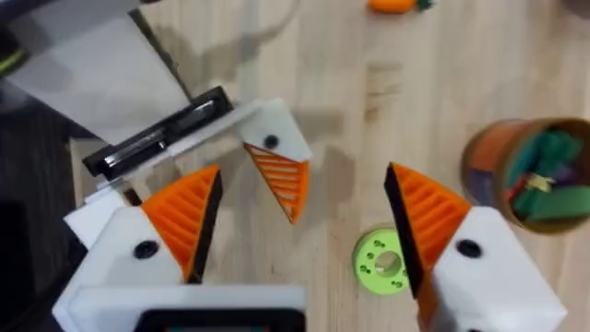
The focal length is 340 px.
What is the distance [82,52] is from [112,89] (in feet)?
0.10

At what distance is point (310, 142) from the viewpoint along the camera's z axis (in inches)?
17.14

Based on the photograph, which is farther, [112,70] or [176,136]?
[176,136]

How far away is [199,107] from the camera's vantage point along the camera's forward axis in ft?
0.72

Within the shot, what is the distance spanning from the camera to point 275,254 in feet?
1.48

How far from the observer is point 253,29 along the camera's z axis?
0.40 metres

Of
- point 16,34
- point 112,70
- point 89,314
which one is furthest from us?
point 112,70

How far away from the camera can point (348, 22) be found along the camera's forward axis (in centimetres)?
41.7

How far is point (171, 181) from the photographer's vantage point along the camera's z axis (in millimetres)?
421

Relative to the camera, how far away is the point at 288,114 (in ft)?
0.81

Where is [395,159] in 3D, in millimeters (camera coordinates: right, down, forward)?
(130, -3, 454)

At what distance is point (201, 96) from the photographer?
22.4 cm

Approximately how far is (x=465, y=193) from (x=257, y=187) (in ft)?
0.95

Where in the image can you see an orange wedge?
(281, 181)

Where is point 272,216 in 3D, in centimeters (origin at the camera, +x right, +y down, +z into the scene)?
(-3.5, 7.2, 44.3)

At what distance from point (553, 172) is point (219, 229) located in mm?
403

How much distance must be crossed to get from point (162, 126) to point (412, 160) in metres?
0.34

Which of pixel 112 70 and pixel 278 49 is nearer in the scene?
pixel 112 70

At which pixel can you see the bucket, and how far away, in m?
[530,175], 0.395 m
